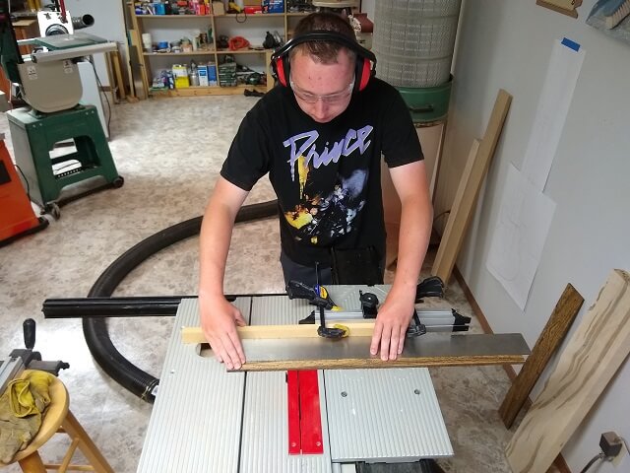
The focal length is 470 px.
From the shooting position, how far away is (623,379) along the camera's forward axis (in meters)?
1.35

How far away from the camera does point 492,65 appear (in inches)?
84.0

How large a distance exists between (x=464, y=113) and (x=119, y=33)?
4.22m

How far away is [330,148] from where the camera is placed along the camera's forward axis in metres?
1.22

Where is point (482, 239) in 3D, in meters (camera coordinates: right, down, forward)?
(0.82, 0.02, 2.29)

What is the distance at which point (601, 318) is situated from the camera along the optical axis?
1.37 metres

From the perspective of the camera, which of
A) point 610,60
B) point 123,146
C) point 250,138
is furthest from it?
point 123,146

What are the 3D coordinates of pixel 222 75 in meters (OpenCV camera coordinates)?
(-1.04, -1.82, 5.30)

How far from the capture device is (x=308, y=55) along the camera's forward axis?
0.93 metres

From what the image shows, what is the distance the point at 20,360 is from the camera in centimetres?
123

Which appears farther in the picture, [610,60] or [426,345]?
[610,60]

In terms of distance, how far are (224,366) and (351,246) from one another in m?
0.58

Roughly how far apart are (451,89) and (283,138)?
163 cm

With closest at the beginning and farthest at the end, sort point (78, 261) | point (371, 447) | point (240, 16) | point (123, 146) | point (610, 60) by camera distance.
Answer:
point (371, 447) → point (610, 60) → point (78, 261) → point (123, 146) → point (240, 16)

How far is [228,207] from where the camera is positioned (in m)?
1.14

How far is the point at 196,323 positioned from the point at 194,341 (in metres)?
0.10

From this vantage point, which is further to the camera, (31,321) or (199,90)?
(199,90)

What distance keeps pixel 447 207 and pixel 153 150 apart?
8.75ft

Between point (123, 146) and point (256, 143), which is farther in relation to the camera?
point (123, 146)

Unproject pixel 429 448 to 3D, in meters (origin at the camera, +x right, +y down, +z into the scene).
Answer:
(0.21, 0.40, 0.87)

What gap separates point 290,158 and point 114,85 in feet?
15.3

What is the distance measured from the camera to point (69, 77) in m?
3.04

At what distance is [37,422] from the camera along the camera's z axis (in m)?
1.14
